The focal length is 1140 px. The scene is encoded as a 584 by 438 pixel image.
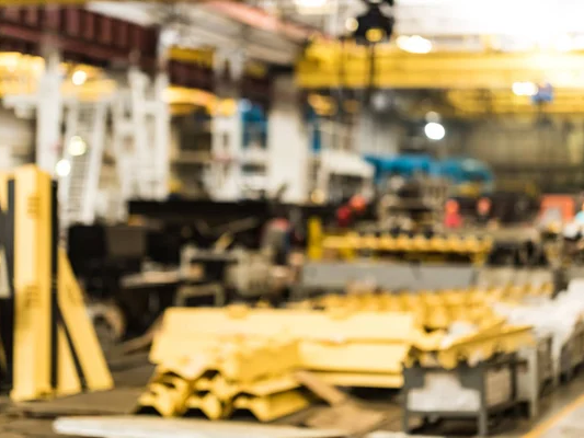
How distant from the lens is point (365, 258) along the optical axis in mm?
17345

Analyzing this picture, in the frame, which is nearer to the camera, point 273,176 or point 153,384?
point 153,384

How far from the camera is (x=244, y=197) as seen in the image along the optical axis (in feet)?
71.1

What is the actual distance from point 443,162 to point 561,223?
15.4 meters

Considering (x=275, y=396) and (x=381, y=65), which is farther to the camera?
(x=381, y=65)

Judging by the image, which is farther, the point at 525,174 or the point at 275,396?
the point at 525,174

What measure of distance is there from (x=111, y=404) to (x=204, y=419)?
972mm

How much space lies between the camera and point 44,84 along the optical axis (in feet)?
49.9

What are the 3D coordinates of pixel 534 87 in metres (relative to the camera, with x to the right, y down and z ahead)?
(5.18, -2.83, 24.48)

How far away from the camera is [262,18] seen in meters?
20.5

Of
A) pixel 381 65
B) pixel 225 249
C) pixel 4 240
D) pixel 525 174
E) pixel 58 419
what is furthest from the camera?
pixel 525 174

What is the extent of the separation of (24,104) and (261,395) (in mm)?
8957

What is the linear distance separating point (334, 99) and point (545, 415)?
19478mm

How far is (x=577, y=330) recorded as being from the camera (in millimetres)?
10191

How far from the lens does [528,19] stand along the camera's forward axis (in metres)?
18.8

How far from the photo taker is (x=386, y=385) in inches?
365

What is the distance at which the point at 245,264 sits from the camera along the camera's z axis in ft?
52.0

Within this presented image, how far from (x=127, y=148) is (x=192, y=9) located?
9.07 ft

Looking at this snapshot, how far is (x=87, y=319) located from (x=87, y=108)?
28.9 ft

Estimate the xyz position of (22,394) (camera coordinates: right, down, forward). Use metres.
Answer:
(-2.12, 1.38, 8.97)

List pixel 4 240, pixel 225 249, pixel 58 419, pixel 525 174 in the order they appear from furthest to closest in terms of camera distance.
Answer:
pixel 525 174, pixel 225 249, pixel 4 240, pixel 58 419

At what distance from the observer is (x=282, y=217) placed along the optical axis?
18765 mm

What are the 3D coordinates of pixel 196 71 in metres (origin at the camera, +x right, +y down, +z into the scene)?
(-1.86, -2.88, 22.31)
